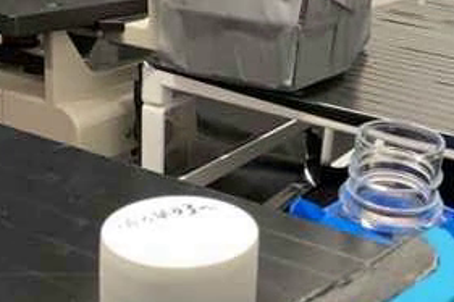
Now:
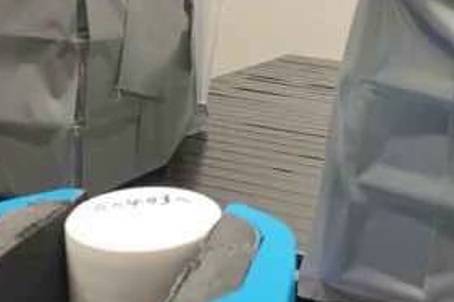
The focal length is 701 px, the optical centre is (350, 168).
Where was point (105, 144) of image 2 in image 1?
[314, 44]
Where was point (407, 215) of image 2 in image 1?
out of view
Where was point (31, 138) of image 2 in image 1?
[261, 34]
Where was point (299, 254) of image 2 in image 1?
out of view
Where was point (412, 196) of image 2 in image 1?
out of view
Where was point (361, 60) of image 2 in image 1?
out of view
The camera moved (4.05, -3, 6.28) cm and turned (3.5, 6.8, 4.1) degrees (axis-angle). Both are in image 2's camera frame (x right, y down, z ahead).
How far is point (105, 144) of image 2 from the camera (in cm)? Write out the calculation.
Same point in image 1: (314, 44)
Lens distortion: small
Corrected for the turn = (314, 44) rotated by (-3.5, -6.8, -4.1) degrees = (223, 92)
Disparity in x = 223 - 105 = 118 px
Pixels from centre = 223 - 350 = -127 px
Depth = (focal length * move right - pixels from centre * move ahead) / disparity = (701 * 4.05 - (-127) * 6.28) / 118 = (2839.05 - (-797.56)) / 118 = 3636.61 / 118 = 30.8 cm
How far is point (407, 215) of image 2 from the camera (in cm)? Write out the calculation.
Same point in image 1: out of view, so can't triangulate
Depth: about 23.8 cm
